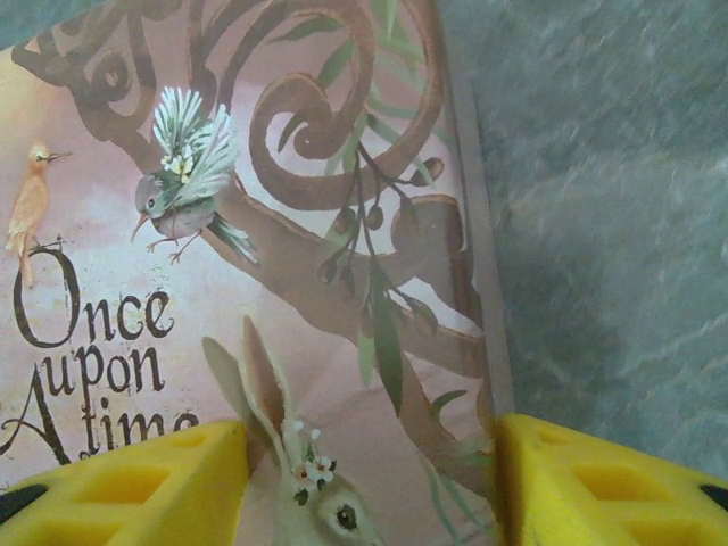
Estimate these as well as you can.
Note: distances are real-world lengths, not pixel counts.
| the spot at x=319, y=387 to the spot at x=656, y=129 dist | 5.1 in. |
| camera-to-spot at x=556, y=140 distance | 5.8 in. |
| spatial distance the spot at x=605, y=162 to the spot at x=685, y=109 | 1.0 in. |
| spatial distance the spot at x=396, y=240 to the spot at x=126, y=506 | 2.3 in. |
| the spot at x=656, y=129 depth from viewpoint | 5.4 in. |
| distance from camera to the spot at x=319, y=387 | 3.5 in. |
